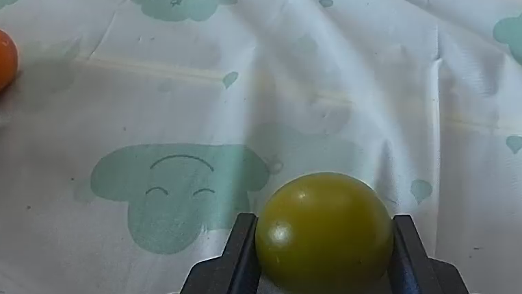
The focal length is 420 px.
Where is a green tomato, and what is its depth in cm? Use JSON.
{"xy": [325, 226], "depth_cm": 9.7}
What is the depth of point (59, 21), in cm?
20.6
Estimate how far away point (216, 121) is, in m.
0.159
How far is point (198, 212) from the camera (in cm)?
13.4
